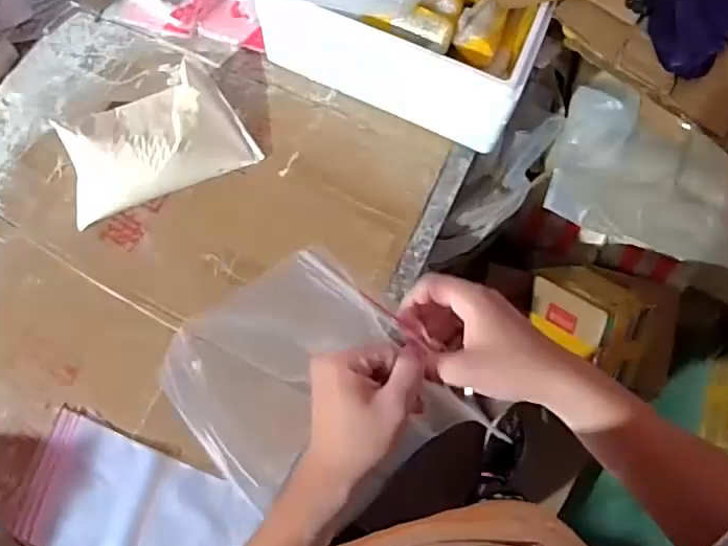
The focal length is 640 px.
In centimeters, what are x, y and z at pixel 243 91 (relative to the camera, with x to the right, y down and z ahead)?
(-21.5, -32.2, 110.1)

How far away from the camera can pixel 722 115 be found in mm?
880

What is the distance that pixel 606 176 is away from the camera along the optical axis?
3.465ft

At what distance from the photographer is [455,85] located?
3.139 feet

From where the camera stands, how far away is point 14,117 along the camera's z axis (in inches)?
42.32

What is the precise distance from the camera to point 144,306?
95.0 cm

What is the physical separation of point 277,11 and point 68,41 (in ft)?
1.59

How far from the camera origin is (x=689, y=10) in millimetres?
908

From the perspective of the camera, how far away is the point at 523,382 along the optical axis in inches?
17.53

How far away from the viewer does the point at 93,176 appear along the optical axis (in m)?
1.00

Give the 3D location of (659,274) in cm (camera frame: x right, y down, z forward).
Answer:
(69.4, 2.6, 140.4)

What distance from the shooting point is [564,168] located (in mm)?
1103

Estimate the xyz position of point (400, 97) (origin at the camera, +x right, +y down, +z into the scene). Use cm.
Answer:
(6.1, -28.6, 102.3)

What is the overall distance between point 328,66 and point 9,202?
0.63 meters
